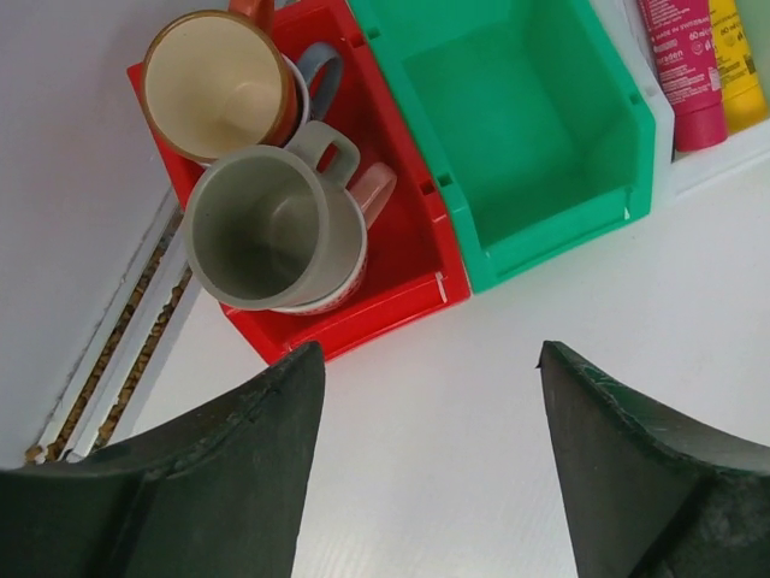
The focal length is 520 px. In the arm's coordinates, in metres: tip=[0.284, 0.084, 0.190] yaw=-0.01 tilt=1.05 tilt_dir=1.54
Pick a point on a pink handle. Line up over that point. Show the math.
Pink handle: at (373, 187)
Going straight down, the gripper lands at: (426, 366)
Offset right in the picture ≈ -0.028 m
Offset up in the picture ≈ 0.089 m
Picture right, in the arm's axes = (cos(yaw), sin(yaw)) = (cos(-0.01), sin(-0.01)) = (1.000, -0.010)
Picture up, in the arm's axes = (-sin(yaw), cos(yaw)) = (0.010, 1.000)
Move = offset right × picture right + offset up × picture up = -0.028 × (1.000, -0.010) + 0.089 × (0.010, 1.000) = (-0.027, 0.089) m
Target = tip + move = (0.284, 0.084) + (-0.027, 0.089) = (0.257, 0.173) m
Distance to move = √((-0.027)² + 0.089²) = 0.093 m
Lined up before the move (within 0.02 m)? 0.093 ≥ 0.02, so no
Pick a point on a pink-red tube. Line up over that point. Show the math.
Pink-red tube: at (688, 33)
Going straight down, the gripper lands at: (426, 366)
Offset right in the picture ≈ 0.142 m
Offset up in the picture ≈ 0.177 m
Picture right, in the arm's axes = (cos(yaw), sin(yaw)) = (cos(-0.01), sin(-0.01)) = (1.000, -0.010)
Picture up, in the arm's axes = (-sin(yaw), cos(yaw)) = (0.010, 1.000)
Move = offset right × picture right + offset up × picture up = 0.142 × (1.000, -0.010) + 0.177 × (0.010, 1.000) = (0.144, 0.176) m
Target = tip + move = (0.284, 0.084) + (0.144, 0.176) = (0.428, 0.260) m
Distance to move = √(0.144² + 0.176²) = 0.227 m
Lined up before the move (within 0.02 m)? 0.227 ≥ 0.02, so no
